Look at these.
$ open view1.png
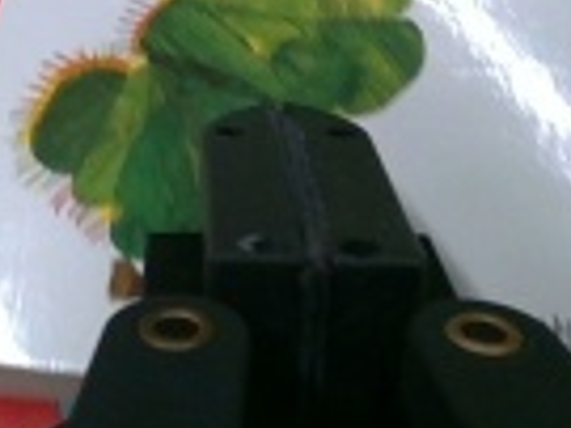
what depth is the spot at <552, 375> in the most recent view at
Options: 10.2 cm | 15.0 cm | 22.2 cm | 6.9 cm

6.9 cm

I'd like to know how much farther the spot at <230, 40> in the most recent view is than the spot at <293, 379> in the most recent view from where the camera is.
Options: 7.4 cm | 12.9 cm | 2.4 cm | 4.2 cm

7.4 cm

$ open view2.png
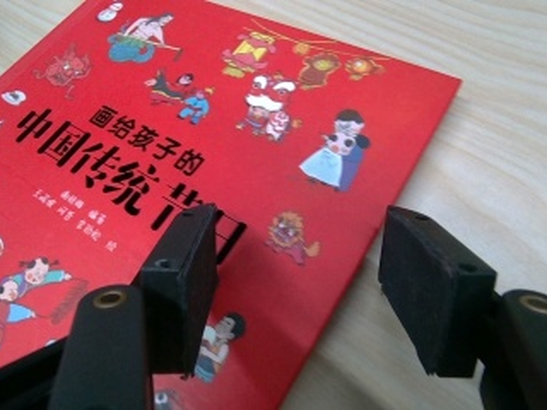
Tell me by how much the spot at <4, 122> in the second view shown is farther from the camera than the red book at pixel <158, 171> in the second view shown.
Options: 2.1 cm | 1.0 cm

2.1 cm

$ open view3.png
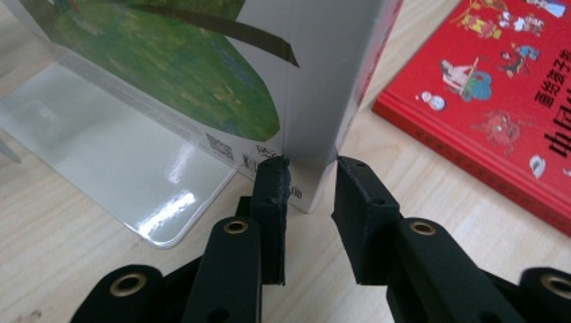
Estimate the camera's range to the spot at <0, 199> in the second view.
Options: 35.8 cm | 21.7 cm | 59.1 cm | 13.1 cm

13.1 cm

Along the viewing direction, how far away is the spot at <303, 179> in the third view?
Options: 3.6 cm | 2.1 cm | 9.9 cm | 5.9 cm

9.9 cm

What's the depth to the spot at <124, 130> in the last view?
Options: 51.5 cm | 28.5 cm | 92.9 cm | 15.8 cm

15.8 cm

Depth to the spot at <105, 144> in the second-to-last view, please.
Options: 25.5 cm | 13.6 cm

13.6 cm

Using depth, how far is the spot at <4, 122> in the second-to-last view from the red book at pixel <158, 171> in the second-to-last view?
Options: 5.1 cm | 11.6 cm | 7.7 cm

7.7 cm

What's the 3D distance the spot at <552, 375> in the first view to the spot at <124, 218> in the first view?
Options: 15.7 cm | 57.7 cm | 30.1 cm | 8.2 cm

8.2 cm

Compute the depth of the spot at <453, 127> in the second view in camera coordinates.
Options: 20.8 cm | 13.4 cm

13.4 cm

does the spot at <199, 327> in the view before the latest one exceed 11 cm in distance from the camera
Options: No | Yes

No

